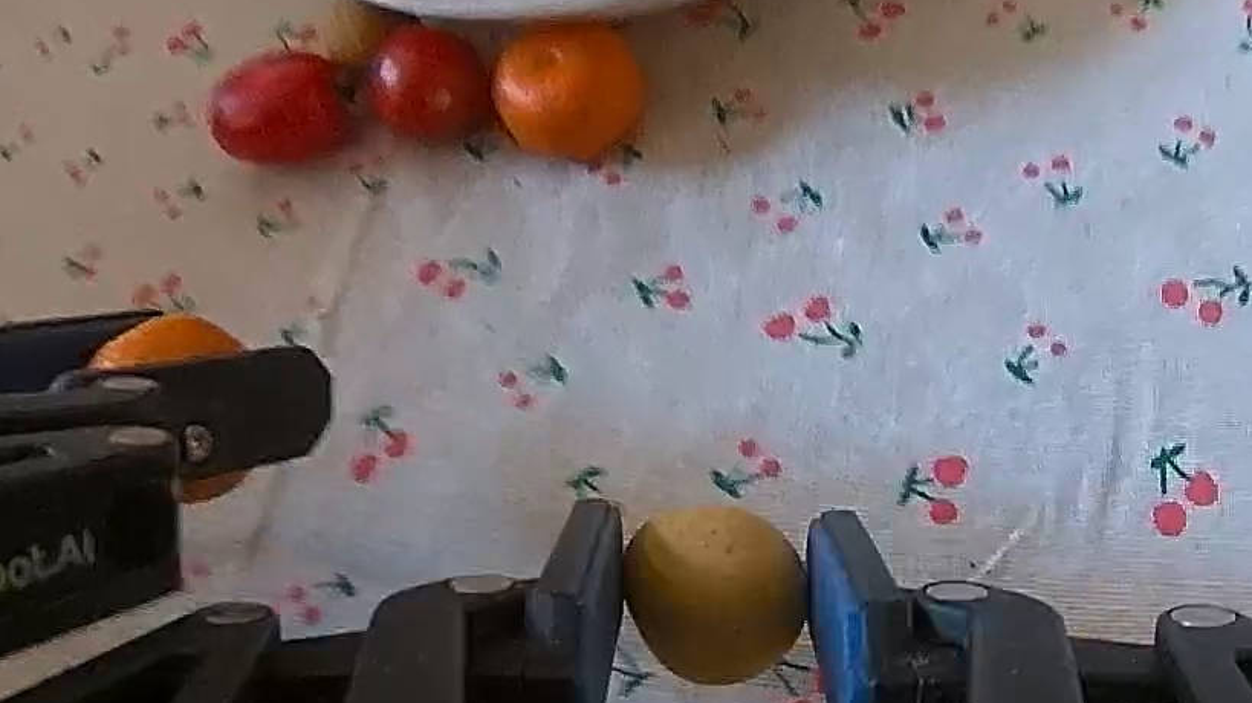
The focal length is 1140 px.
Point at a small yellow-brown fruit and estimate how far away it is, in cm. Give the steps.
Location: (713, 592)
Opposite edges: (714, 506), (714, 685)
Apparent size = 685 - 506 = 179 px
Actual size ≈ 2.2 cm
Distance = focal length × actual size / apparent size = 1140 × 2.2 / 179 = 14.0 cm
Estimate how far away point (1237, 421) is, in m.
0.200
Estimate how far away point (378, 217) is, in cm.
26.2
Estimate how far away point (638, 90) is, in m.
0.253
